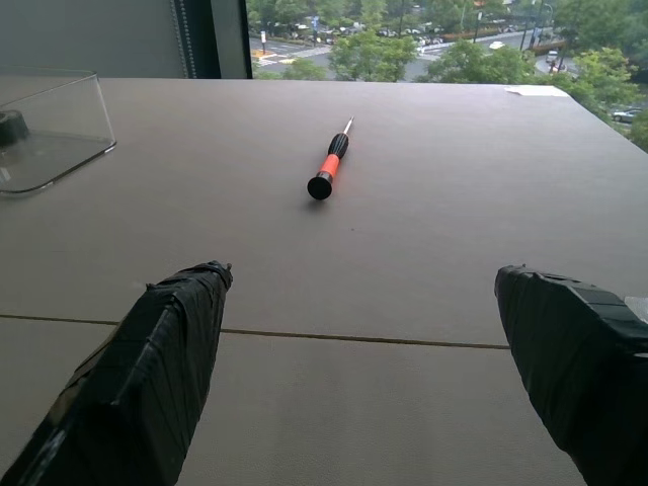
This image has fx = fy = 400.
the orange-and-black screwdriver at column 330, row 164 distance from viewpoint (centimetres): 29.3
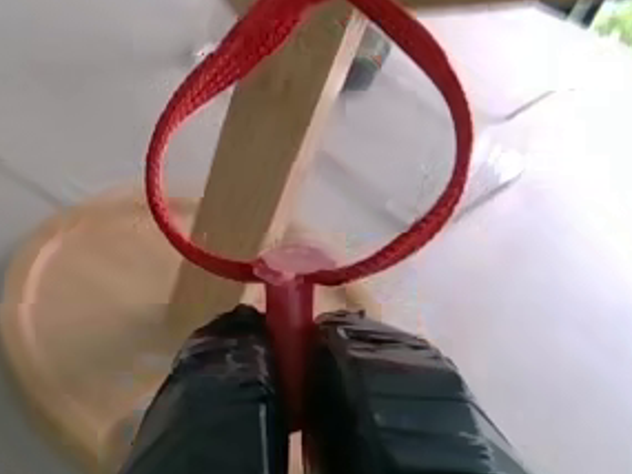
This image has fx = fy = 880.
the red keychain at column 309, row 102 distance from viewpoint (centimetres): 21.9
